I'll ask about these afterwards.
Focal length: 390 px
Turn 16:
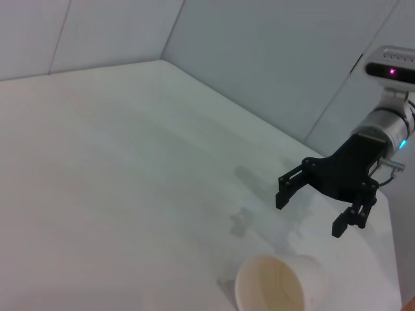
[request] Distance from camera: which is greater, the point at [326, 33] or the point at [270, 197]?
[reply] The point at [326, 33]
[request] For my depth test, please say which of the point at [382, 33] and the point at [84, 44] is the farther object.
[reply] The point at [382, 33]
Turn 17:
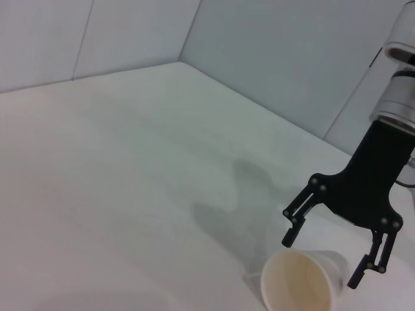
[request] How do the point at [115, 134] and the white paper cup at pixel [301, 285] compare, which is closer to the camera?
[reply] The white paper cup at pixel [301, 285]
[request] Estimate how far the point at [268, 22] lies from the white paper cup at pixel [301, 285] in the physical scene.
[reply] 0.663 m
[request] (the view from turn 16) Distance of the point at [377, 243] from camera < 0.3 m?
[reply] No
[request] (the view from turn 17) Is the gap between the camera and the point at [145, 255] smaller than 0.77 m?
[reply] Yes
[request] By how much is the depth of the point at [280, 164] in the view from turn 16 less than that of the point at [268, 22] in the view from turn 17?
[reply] 0.144 m
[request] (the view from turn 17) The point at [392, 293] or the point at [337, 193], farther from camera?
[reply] The point at [392, 293]
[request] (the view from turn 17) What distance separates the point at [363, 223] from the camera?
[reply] 0.384 m
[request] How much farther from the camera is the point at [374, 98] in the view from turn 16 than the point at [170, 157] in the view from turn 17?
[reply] 0.298 m
